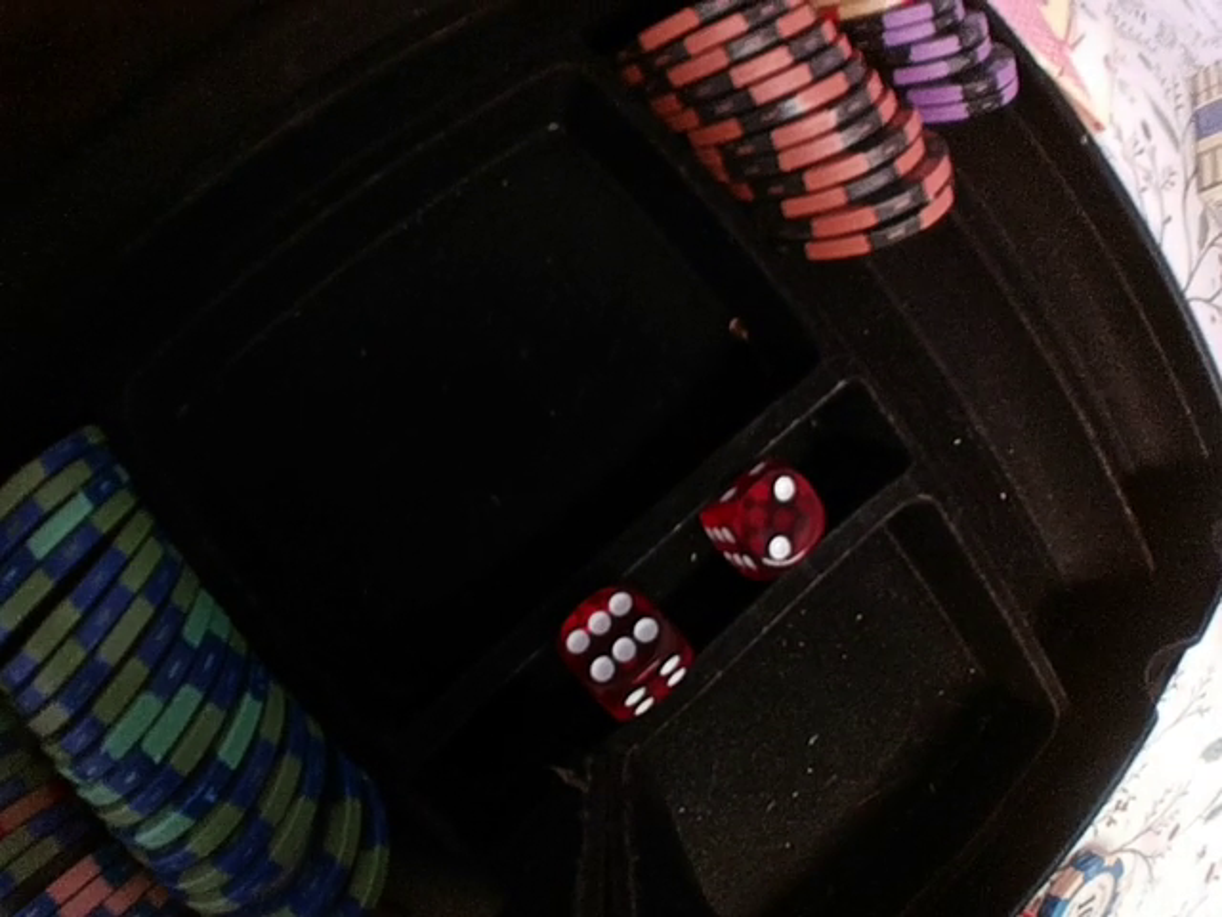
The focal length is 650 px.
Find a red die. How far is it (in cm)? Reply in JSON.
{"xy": [631, 658], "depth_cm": 9.7}
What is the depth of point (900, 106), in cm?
9.4
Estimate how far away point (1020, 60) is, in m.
0.113
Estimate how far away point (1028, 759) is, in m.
0.110
